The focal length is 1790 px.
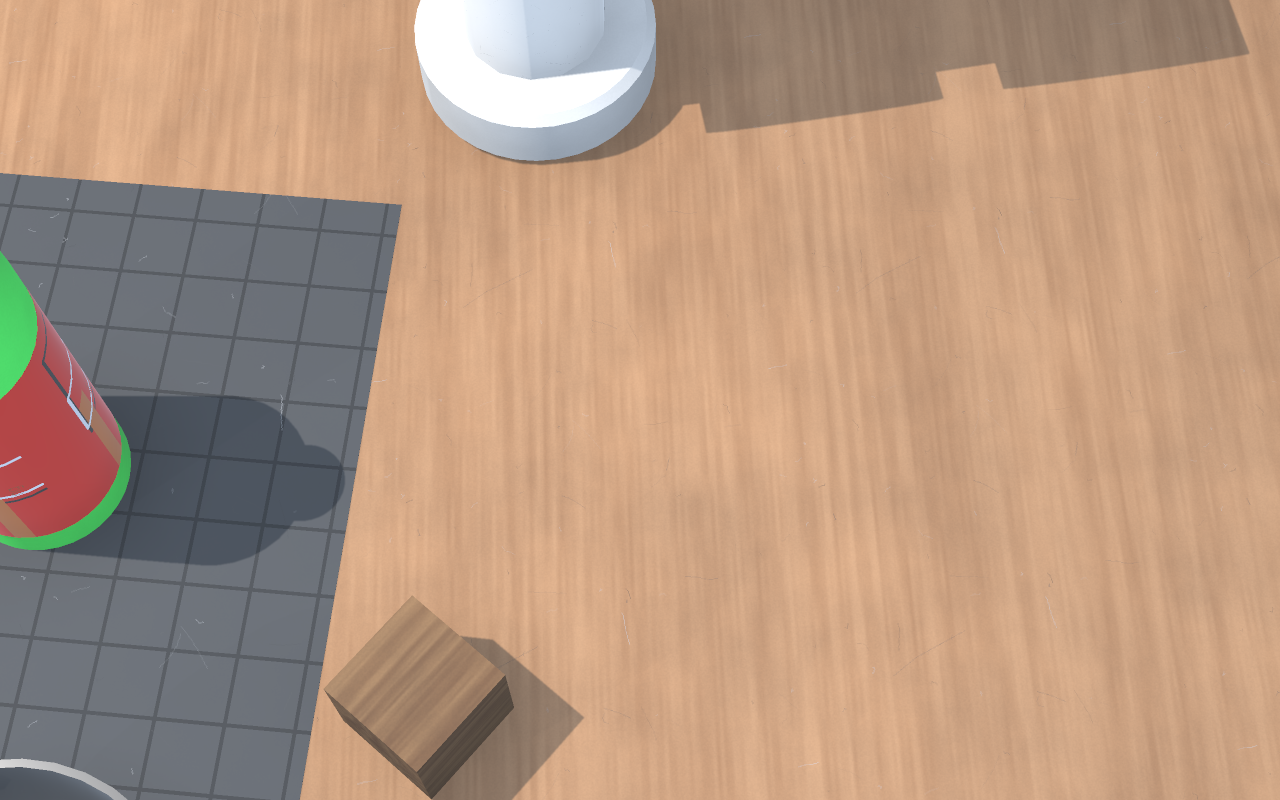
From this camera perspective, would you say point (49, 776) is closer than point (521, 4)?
Yes

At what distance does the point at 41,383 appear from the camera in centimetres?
64.7

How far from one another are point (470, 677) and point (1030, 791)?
8.73 inches

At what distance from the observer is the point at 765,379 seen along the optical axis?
0.77 meters

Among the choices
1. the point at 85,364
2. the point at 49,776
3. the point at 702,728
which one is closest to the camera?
the point at 49,776

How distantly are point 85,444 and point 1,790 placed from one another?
0.13 m

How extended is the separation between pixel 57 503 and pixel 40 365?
0.08 meters

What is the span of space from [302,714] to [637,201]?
26.9 centimetres

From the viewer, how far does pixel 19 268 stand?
2.599ft

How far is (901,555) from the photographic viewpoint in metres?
0.73

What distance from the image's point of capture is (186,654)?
71.9 cm

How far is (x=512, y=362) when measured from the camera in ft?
2.53

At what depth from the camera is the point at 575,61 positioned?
790 mm

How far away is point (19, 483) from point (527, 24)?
27.7 centimetres

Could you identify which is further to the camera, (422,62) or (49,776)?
(422,62)

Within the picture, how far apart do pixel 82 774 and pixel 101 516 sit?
130 millimetres

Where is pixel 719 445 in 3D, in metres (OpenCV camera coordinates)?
(0.034, 0.019, 0.755)

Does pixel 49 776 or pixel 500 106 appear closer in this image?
pixel 49 776

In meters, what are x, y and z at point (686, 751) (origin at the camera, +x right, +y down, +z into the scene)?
(0.018, 0.138, 0.702)

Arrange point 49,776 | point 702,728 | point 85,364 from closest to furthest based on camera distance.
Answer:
point 49,776
point 702,728
point 85,364

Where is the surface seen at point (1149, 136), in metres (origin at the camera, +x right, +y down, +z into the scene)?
(0.232, -0.120, 0.817)

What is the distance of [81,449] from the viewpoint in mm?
696

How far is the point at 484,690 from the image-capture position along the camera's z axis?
664 millimetres
